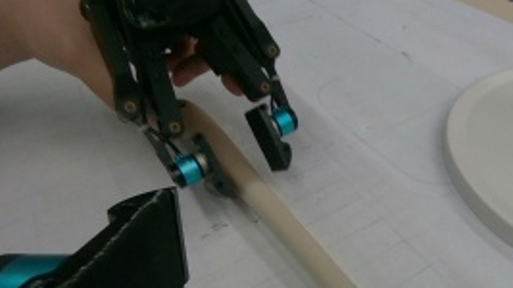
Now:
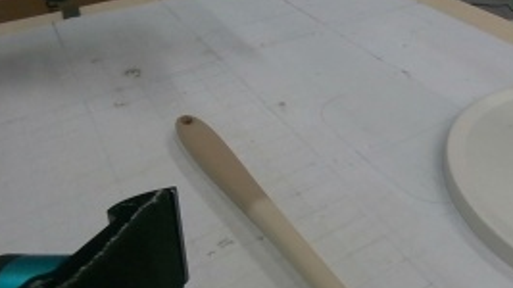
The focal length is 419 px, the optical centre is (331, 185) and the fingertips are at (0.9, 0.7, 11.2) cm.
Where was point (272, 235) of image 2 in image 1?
[267, 218]
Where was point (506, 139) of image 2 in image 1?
[508, 119]
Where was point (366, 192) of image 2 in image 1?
[363, 174]
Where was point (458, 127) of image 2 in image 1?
[458, 108]
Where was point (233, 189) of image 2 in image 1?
[228, 173]
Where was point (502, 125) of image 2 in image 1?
[504, 105]
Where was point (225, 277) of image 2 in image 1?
[219, 260]
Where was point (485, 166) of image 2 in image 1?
[486, 146]
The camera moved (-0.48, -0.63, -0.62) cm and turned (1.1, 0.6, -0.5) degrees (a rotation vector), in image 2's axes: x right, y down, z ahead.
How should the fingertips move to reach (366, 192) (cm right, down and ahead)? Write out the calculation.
Same point in image 1: (363, 174)
Lens distortion: small
Corrected for the turn = (363, 174) rotated by (-1.1, -0.6, 0.5) degrees = (359, 182)
Disparity in y = 182 - 192 = -10 px
Pixels from centre = 182 - 185 = -3 px
Depth = (focal length * move down - pixels from centre * move ahead) / disparity = (419 * (-0.63) - (-3) * (-0.62)) / (-10) = (-263.97 - 1.86) / (-10) = -265.83 / (-10) = 26.6 cm
Right of the camera = (x - centre x) * depth / focal length = (366 - 331) * 26.6 / 419 = 2.2 cm
Down from the camera = (y - centre y) * depth / focal length = (192 - 185) * 26.6 / 419 = 0.4 cm
Offset = (right, down, depth) - fingertips = (2.2, 0.4, 26.6) - (0.9, 0.7, 11.2) = (1.3, -0.3, 15.4) cm
Is that point where the fingertips would close? no
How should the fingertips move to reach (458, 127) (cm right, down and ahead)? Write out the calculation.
Same point in image 1: (458, 108)
Lens distortion: small
Corrected for the turn = (458, 108) rotated by (-1.1, -0.6, 0.5) degrees = (453, 118)
Disparity in y = 118 - 127 = -9 px, too small to triangulate
Estimated depth: about 29.7 cm
Right of the camera = (x - centre x) * depth / focal length = (458 - 331) * 29.7 / 419 = 9.0 cm
Down from the camera = (y - centre y) * depth / focal length = (127 - 185) * 29.7 / 419 = -4.1 cm
Offset = (right, down, depth) - fingertips = (9.0, -4.1, 29.7) - (0.9, 0.7, 11.2) = (8.1, -4.8, 18.5) cm
Is that point where the fingertips would close? no
